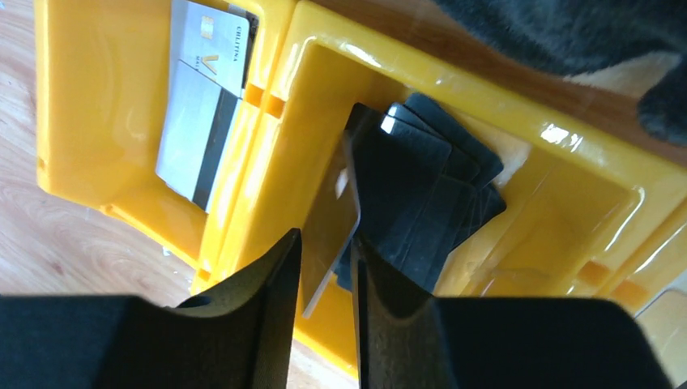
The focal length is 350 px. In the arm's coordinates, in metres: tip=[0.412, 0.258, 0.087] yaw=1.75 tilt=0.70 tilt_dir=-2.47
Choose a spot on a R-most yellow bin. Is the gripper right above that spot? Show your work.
R-most yellow bin: pixel (585, 238)
Spot straight below the gripper: (360, 208)
Error right in the image: about 0.089 m
Error up in the image: about 0.018 m (measured in the arm's xy plane; from this camera angle, the point appears below the landing spot)
Image right, in the arm's axes = (cos(yaw), sin(yaw)) = (cos(1.75), sin(1.75)) = (-0.178, 0.984)
Image up, in the arm's axes = (-sin(yaw), cos(yaw)) = (-0.984, -0.178)
Move = error right * image right + error up * image up = 0.089 * (-0.178, 0.984) + 0.018 * (-0.984, -0.178) = (-0.034, 0.084) m
Target = tip + move = (0.412, 0.258) + (-0.034, 0.084) = (0.378, 0.342) m
Distance to move = sqrt((-0.034)^2 + 0.084^2) = 0.091 m
Lined up (within 0.02 m)? 0.091 >= 0.02, so no
